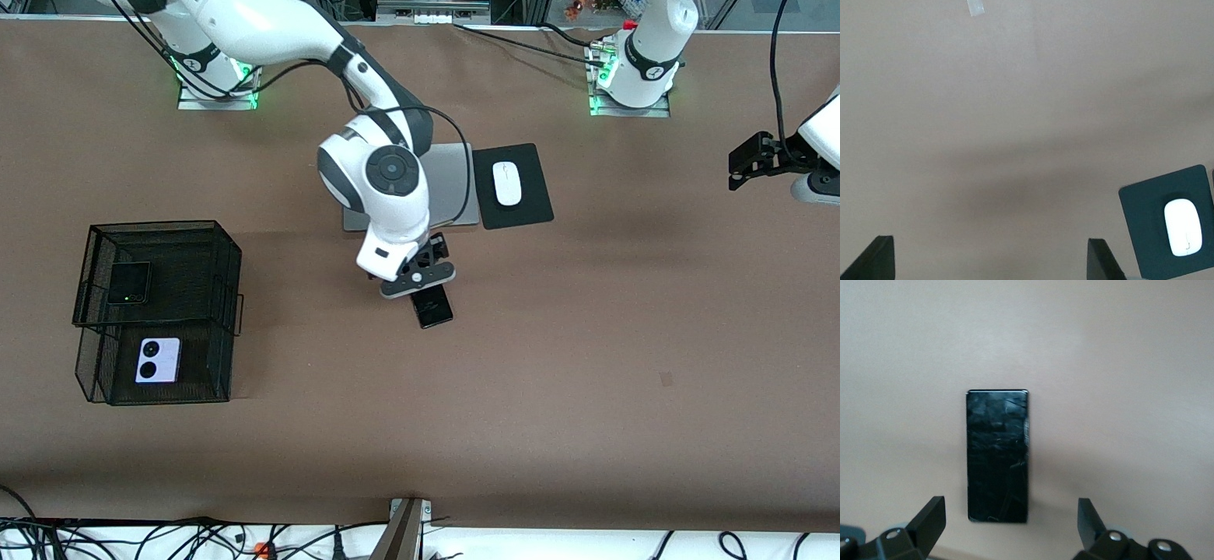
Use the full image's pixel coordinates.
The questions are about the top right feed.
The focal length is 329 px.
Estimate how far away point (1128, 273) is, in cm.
62.0
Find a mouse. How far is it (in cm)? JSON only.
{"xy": [1183, 226], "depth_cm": 59.1}
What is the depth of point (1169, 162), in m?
0.585
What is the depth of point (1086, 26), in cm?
55.2
